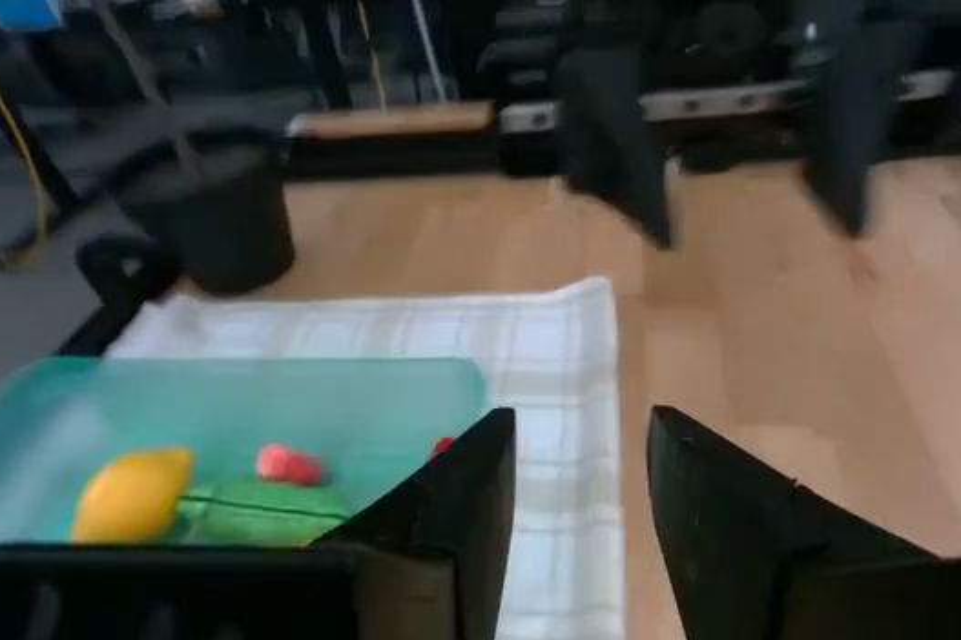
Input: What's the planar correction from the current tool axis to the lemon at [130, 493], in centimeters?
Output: 20.0 cm left; 11.0 cm down
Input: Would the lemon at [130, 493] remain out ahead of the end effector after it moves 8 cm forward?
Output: yes
